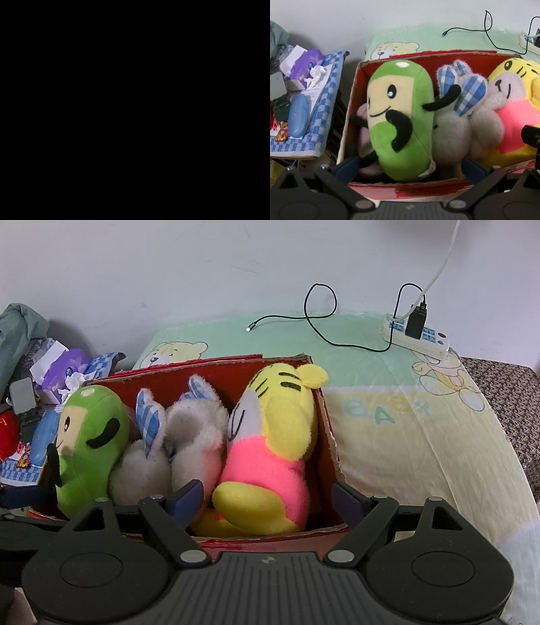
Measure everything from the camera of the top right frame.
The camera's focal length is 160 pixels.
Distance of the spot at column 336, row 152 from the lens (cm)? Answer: 59.8 cm
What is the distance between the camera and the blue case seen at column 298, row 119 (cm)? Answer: 34.5 cm
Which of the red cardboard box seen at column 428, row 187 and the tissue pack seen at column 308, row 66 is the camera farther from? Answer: the tissue pack
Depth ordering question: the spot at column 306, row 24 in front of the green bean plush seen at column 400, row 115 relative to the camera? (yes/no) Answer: no
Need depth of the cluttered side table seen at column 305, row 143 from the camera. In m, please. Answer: 0.338 m
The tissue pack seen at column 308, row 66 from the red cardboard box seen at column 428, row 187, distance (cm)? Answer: 52.3 cm
